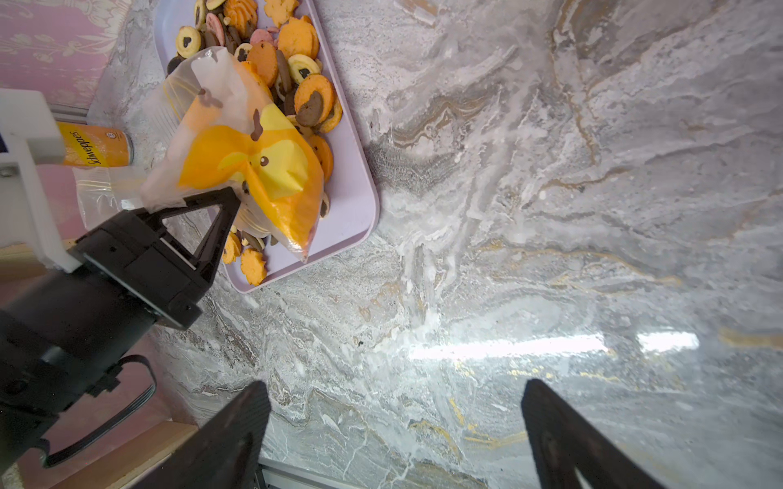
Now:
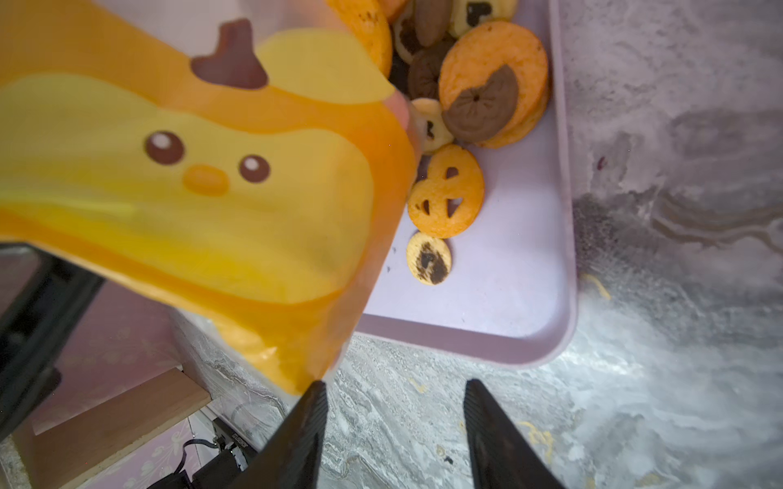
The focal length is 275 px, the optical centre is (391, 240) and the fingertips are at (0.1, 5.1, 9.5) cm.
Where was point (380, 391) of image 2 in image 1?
[315, 319]
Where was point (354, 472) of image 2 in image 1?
[314, 408]
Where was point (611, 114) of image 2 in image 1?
[368, 103]
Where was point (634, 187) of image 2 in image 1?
[384, 131]
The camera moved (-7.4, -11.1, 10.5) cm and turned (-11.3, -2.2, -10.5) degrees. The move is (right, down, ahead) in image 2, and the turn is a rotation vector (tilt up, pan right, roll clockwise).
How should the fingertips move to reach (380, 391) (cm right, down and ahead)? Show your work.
Same point in image 1: (315, 319)
Lens distortion: small
Corrected for the turn = (315, 319) rotated by (11.3, 2.2, 10.5) degrees = (321, 249)
Shift in y = 249 − 391 = -142 px
Pixels from centre = 249 − 240 = 9 px
Depth = (focal length × move down − pixels from centre × move ahead) / shift = (275 × (-11.1) − 9 × 10.5) / (-142) = (-3052.5 − 94.5) / (-142) = -3147 / (-142) = 22.2 cm
Right of the camera ≈ -0.9 cm
Down from the camera ≈ 11.5 cm
Offset = (right, down, depth) − fingertips = (-0.9, 11.5, 22.2) − (0.1, 5.1, 9.5) = (-1.0, 6.4, 12.7) cm
Between the fingers? no
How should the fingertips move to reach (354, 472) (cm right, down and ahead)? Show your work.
Same point in image 1: (314, 408)
Lens distortion: small
Corrected for the turn = (314, 408) rotated by (11.3, 2.2, 10.5) degrees = (310, 326)
Shift in y = 326 − 472 = -146 px
Pixels from centre = 326 − 240 = 86 px
Depth = (focal length × move down − pixels from centre × move ahead) / shift = (275 × (-11.1) − 86 × 10.5) / (-146) = (-3052.5 − 903) / (-146) = -3955.5 / (-146) = 27.1 cm
Right of the camera ≈ -3.7 cm
Down from the camera ≈ 21.4 cm
Offset = (right, down, depth) − fingertips = (-3.7, 21.4, 27.1) − (0.1, 5.1, 9.5) = (-3.8, 16.3, 17.6) cm
Between the fingers? no
